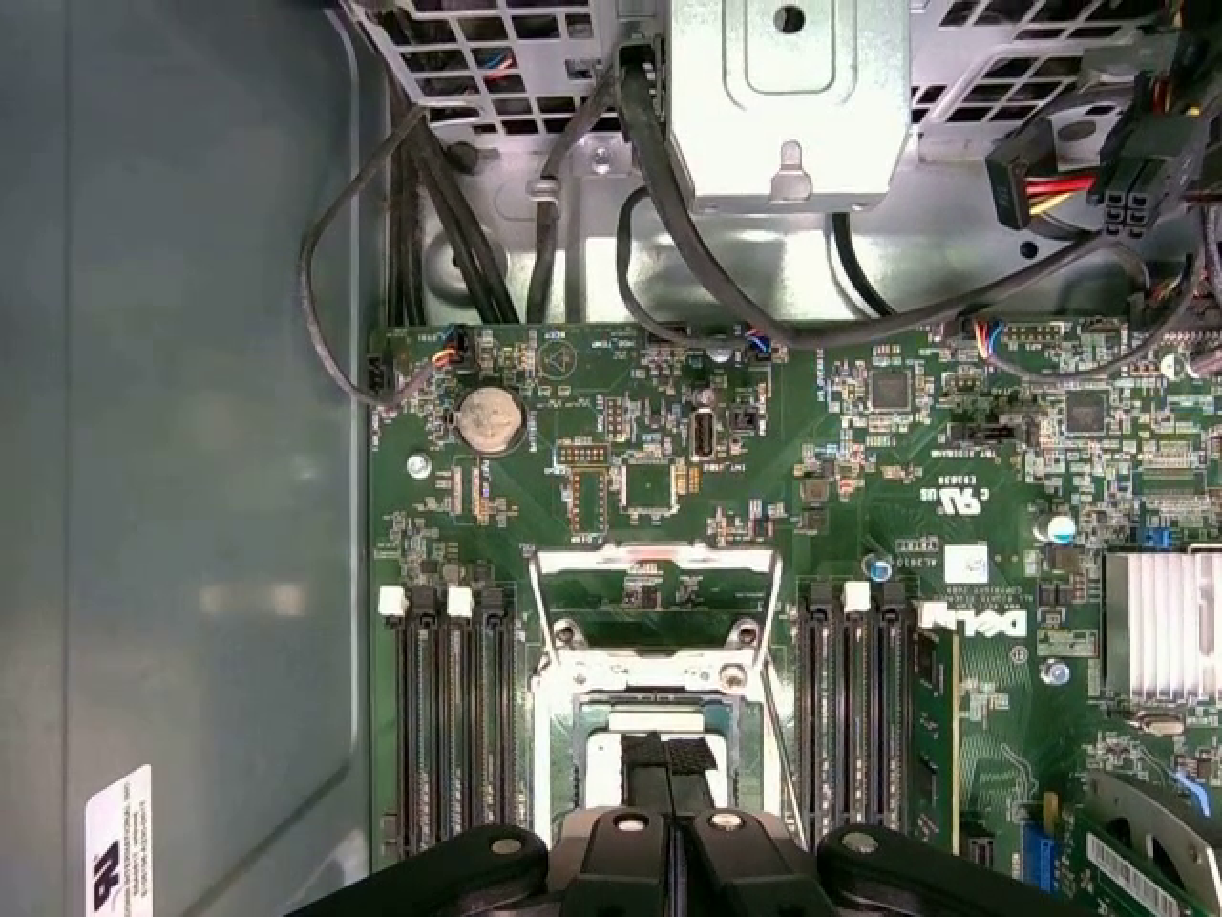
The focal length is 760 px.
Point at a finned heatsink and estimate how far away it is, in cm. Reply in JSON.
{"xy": [1165, 623], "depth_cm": 21.4}
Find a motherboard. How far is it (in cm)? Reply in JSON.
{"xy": [631, 430], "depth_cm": 23.5}
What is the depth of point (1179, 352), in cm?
22.5
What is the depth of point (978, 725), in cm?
22.8
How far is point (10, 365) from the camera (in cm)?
11.1
